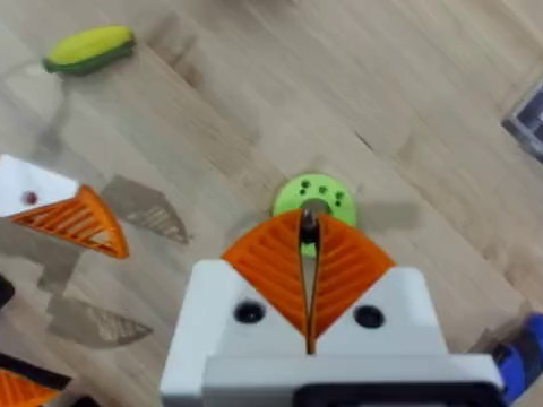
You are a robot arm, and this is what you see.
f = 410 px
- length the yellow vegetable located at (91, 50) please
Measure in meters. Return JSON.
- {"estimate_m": 0.099}
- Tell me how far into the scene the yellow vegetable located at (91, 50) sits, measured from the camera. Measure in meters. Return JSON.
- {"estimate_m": 0.420}
